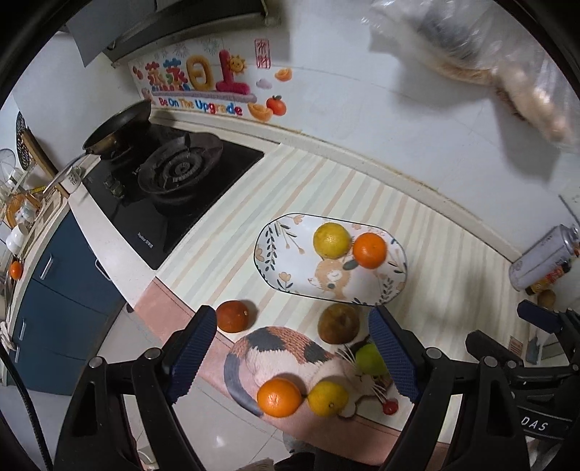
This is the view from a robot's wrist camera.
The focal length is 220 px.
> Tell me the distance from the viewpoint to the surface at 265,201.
About 0.481 m from the camera.
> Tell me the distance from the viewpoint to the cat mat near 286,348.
About 0.336 m from the camera.
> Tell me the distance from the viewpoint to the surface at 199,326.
About 0.091 m from the camera.
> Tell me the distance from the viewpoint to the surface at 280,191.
About 0.494 m from the camera.
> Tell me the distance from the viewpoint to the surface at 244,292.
About 0.383 m from the camera.
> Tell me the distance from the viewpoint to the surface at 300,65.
About 0.362 m from the camera.
